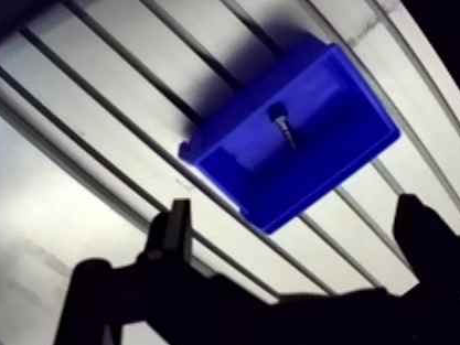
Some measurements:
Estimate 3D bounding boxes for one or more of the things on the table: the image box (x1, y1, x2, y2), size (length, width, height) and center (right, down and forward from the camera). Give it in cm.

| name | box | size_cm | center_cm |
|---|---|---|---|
| blue plastic bin | [180, 39, 399, 234] | [16.9, 10.8, 7.4] | [5.2, -3.6, 37.3] |

